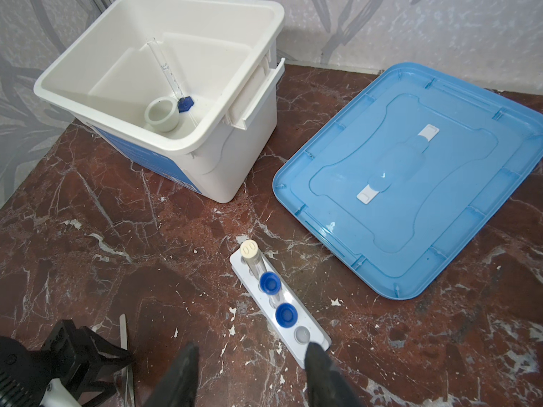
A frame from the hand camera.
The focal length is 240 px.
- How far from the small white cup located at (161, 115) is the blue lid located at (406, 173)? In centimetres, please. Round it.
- 46 centimetres.
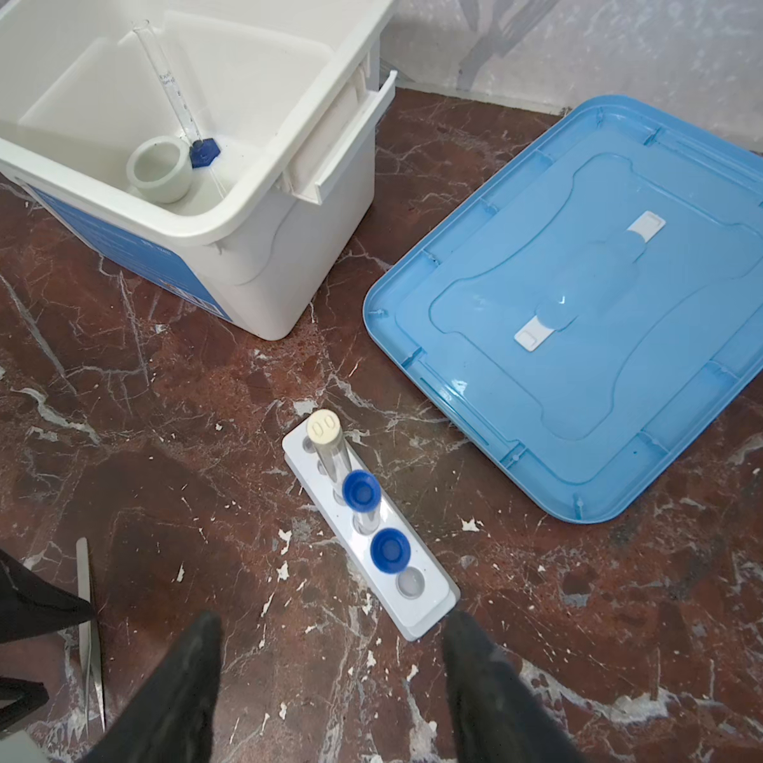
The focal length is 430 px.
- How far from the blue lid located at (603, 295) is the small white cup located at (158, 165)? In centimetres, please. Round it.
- 46 centimetres.
